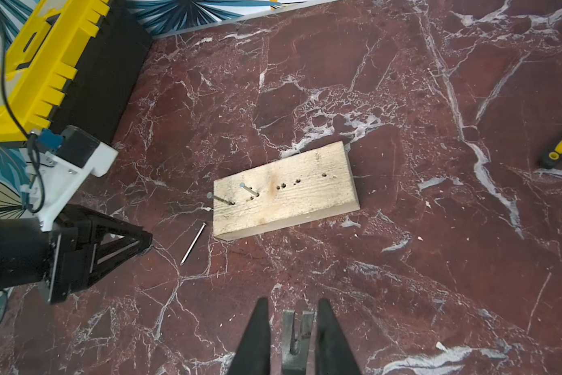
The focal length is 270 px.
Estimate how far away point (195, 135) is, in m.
0.527
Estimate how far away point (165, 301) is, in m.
0.414
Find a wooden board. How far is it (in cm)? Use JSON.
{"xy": [304, 185], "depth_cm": 36.3}
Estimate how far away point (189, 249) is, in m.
0.432
